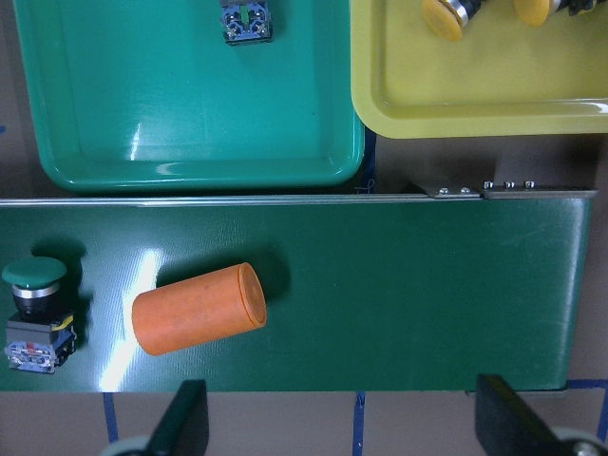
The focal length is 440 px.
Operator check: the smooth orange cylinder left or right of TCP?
left
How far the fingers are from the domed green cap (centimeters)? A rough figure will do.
~25 cm
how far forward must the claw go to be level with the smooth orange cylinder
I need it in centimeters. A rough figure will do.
~13 cm
